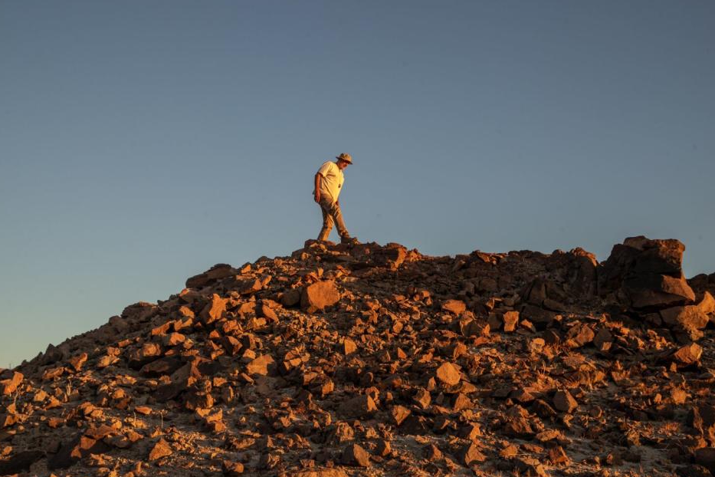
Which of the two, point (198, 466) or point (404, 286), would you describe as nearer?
point (198, 466)

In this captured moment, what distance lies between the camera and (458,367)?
31.0ft

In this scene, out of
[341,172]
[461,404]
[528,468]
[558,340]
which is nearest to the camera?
[528,468]

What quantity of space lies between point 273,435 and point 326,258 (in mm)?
5727

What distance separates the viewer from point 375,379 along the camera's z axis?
9.01m

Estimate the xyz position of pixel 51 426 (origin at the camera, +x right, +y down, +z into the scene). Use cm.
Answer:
(-373, 230, 843)

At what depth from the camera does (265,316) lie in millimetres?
10748

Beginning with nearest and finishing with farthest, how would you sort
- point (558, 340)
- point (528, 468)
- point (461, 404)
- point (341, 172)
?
point (528, 468)
point (461, 404)
point (558, 340)
point (341, 172)

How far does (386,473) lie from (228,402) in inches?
99.3

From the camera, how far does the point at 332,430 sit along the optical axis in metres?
7.85

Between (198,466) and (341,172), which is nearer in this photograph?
(198,466)

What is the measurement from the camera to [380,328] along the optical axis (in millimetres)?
10647

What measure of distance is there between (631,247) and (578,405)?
4241 mm

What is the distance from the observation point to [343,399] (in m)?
8.66

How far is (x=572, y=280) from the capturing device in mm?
12391

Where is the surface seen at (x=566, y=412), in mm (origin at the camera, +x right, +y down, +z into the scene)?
(2568, 2141, 8459)

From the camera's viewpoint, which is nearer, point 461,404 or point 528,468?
point 528,468

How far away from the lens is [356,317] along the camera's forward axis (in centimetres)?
1088

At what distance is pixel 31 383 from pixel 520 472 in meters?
6.84

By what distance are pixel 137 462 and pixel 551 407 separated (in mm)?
4896

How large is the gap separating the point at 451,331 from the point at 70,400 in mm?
5471

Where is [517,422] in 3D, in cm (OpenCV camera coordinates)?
(187, 214, 804)

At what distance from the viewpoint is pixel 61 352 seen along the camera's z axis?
1099 cm
